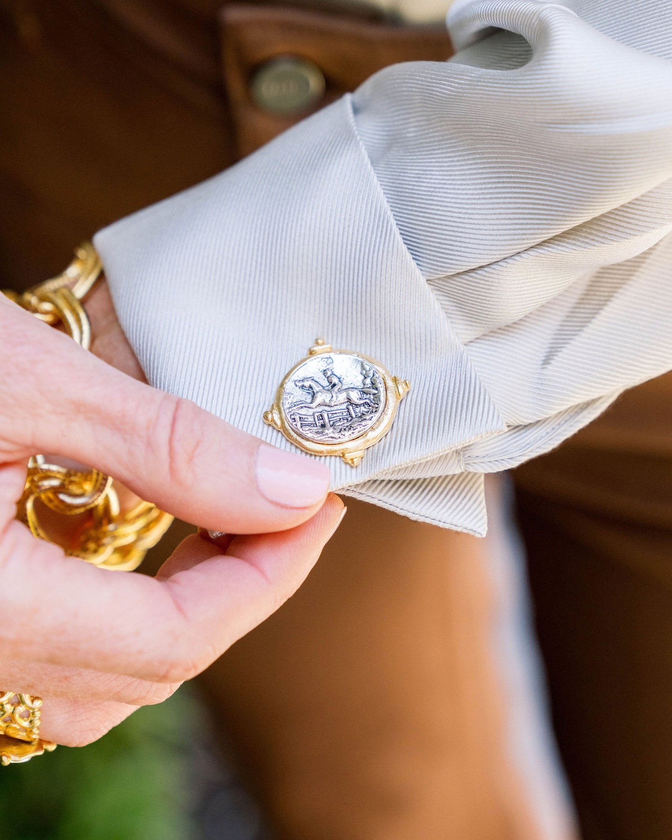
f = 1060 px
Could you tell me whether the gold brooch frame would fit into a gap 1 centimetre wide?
no

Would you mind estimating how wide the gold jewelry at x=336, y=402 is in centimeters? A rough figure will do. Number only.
3

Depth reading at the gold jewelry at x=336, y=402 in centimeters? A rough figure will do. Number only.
20

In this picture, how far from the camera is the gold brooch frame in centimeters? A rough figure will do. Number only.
20

